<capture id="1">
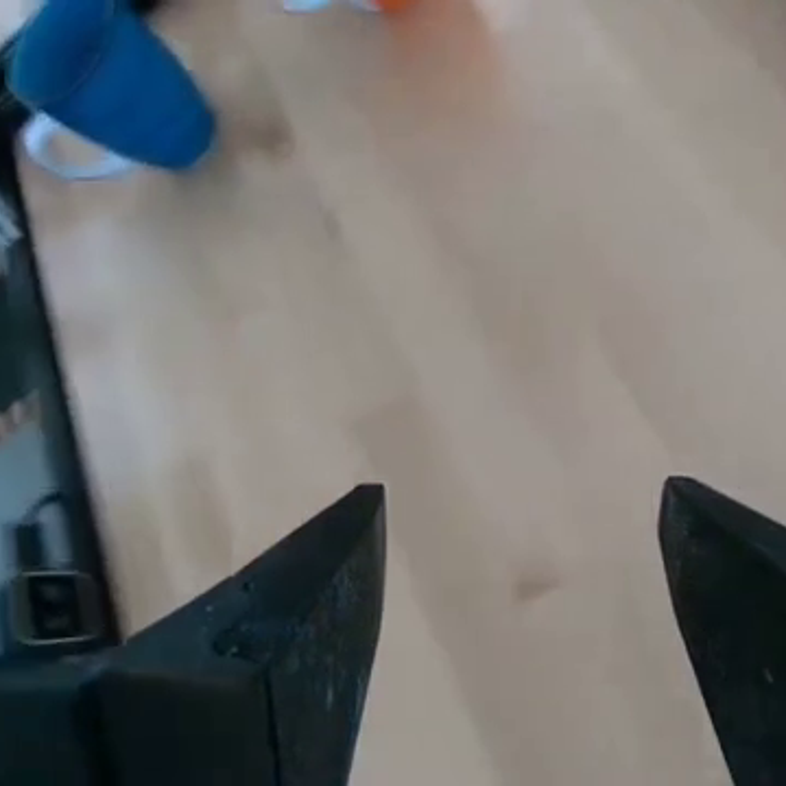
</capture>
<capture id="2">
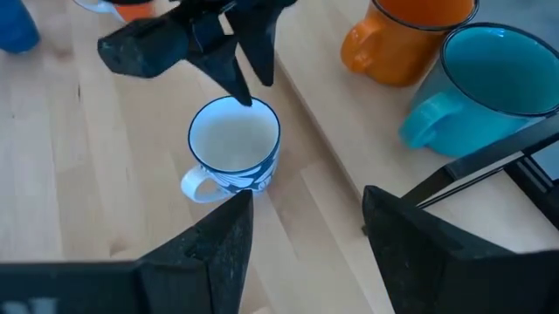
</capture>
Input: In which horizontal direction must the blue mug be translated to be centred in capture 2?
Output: left
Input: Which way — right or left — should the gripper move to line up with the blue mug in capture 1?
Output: left
